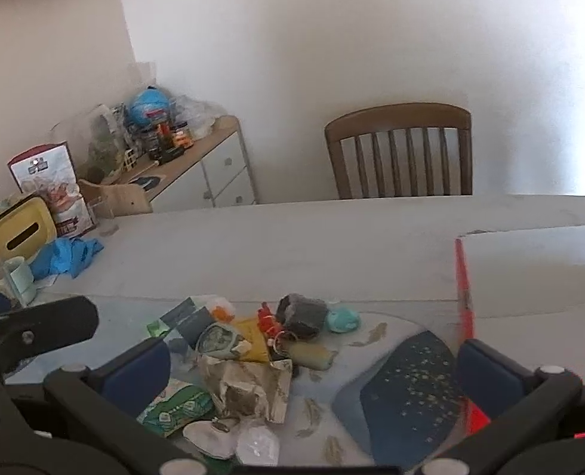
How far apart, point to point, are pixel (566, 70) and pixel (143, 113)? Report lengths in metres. 1.260 metres.
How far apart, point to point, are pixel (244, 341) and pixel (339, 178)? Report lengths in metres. 0.923 metres.
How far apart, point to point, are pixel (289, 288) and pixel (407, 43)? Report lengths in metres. 0.894 metres.
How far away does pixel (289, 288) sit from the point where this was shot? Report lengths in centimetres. 56.2 centimetres.
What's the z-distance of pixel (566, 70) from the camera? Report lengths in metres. 1.034 metres.
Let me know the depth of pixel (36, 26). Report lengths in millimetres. 939 millimetres.
